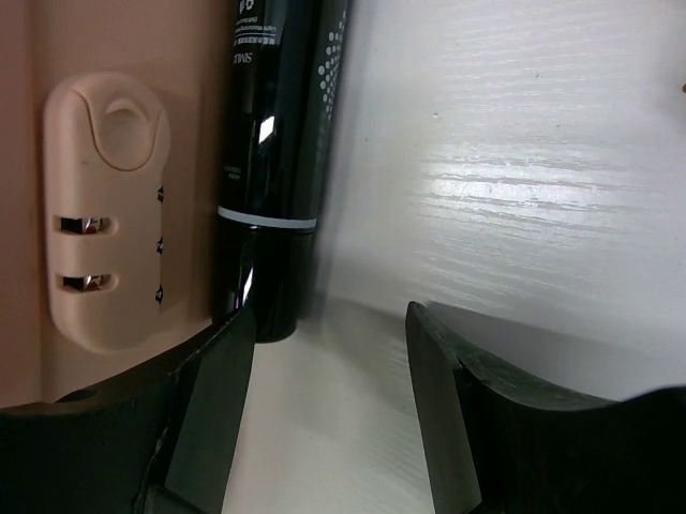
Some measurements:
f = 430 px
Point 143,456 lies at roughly 0.068 meters from the camera.
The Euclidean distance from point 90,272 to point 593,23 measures 0.147 meters.
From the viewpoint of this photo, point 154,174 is 0.126 meters away.
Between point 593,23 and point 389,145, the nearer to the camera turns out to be point 593,23.
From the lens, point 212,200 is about 0.154 meters away.
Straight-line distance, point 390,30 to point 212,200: 0.086 meters.
